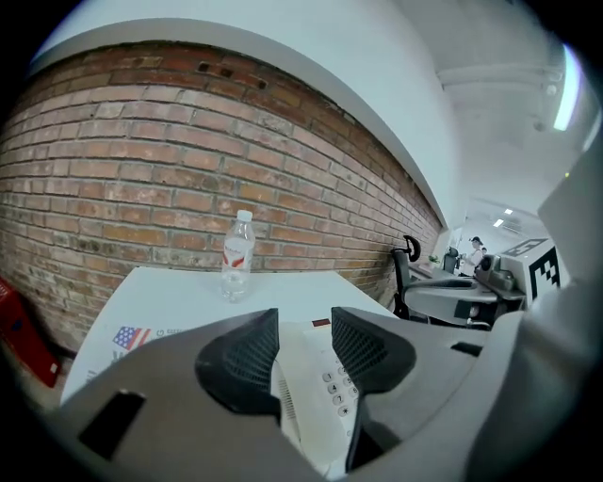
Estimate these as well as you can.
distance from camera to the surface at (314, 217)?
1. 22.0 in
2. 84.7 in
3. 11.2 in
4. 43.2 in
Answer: 1
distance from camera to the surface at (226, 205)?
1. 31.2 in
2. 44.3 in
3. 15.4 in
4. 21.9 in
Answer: 3
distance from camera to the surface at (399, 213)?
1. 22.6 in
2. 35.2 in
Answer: 2
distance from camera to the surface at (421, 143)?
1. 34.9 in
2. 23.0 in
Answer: 2
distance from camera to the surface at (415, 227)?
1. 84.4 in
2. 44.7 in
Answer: 2
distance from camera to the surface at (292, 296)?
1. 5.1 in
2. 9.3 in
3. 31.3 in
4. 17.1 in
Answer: 4
